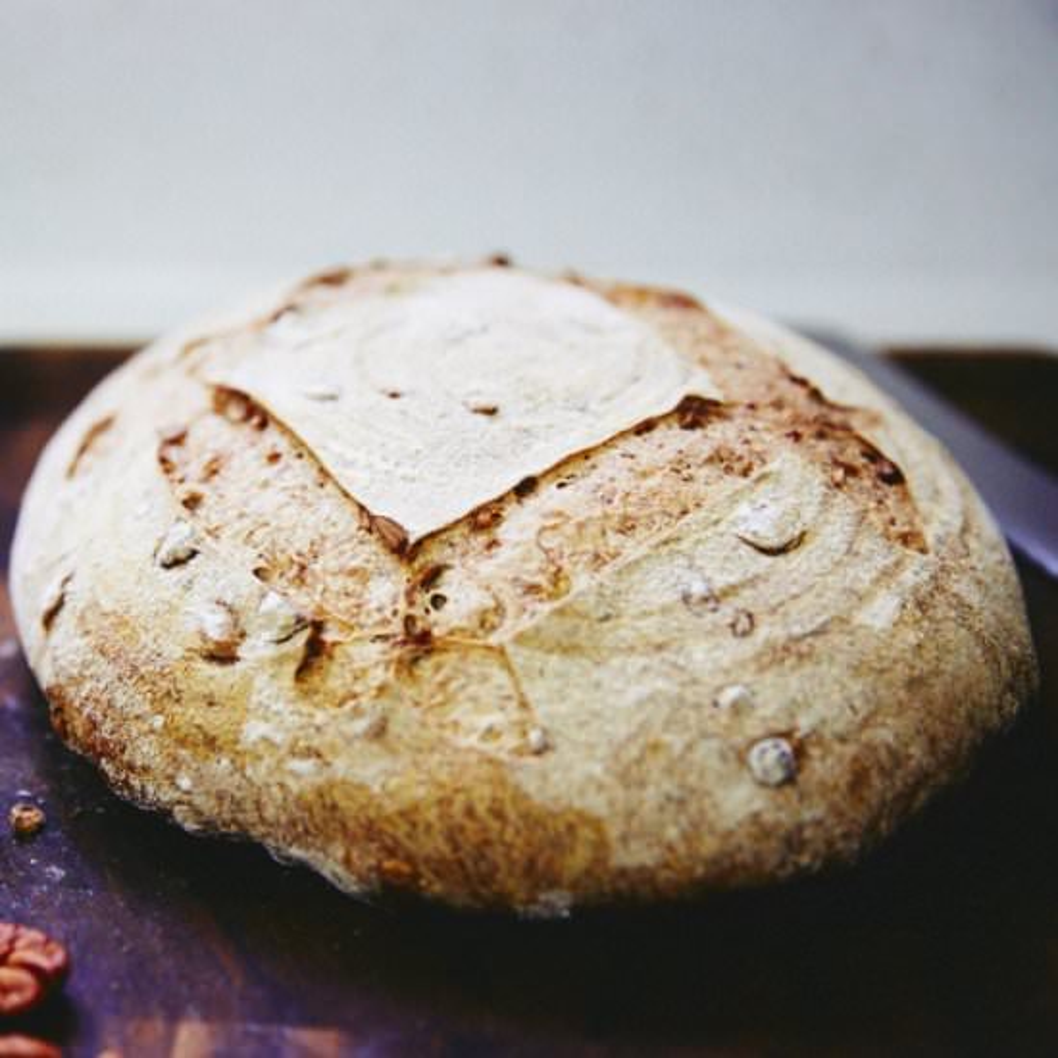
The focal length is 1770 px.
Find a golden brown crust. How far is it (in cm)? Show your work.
Location: (520, 628)
Opposite edges: (20, 604), (1028, 643)
Apparent size = sqrt((1028 - 20)^2 + (643 - 604)^2) = 1009 px
True size: about 23.5 cm
Depth = focal length * true size / apparent size = 1770 * 23.5 / 1009 = 41.2 cm
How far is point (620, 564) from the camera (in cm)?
40.9
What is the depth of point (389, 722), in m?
0.397
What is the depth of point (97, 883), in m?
0.414
